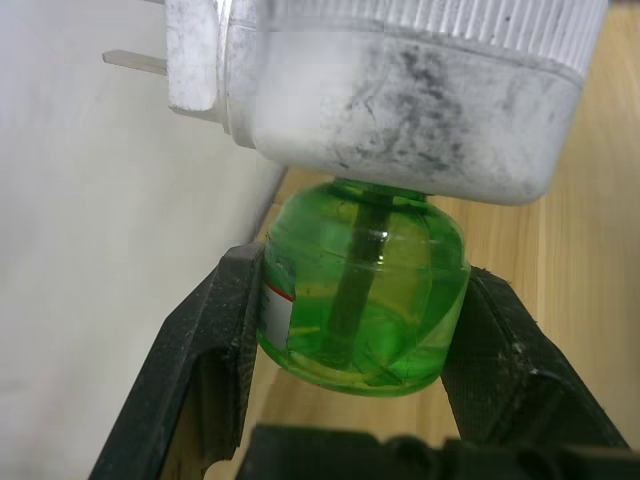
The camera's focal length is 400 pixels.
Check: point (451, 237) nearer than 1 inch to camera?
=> nope
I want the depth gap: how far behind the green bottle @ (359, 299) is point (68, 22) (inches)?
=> around 4.0 inches
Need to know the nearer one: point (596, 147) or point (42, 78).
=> point (42, 78)
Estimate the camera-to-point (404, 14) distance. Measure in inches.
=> around 2.1 inches
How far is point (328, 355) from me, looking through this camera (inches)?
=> around 3.0 inches
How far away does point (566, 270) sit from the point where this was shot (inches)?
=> around 8.8 inches
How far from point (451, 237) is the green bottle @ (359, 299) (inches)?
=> around 0.8 inches
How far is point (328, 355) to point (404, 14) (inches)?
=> around 2.3 inches
